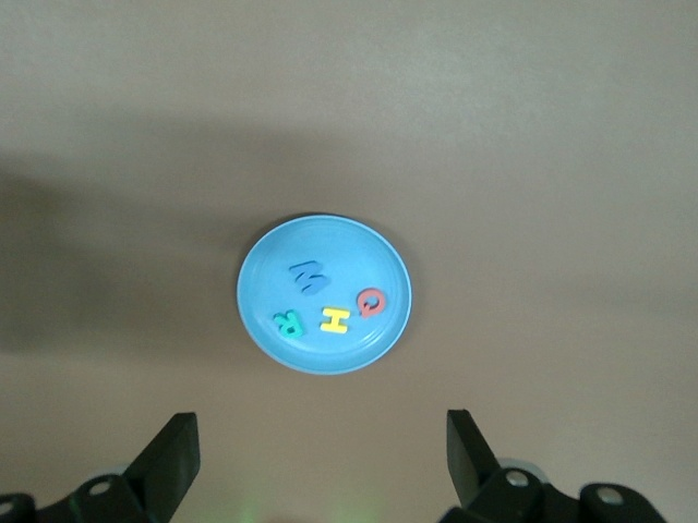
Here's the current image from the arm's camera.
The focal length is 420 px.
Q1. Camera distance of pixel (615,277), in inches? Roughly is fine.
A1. 19 in

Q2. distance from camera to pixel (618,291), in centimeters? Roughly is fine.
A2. 50 cm

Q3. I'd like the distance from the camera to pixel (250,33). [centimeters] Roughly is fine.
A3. 41 cm

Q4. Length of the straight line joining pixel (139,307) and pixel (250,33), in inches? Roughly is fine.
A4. 13 in

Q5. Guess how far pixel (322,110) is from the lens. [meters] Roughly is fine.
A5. 0.43 m

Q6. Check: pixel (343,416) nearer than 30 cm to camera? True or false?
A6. false

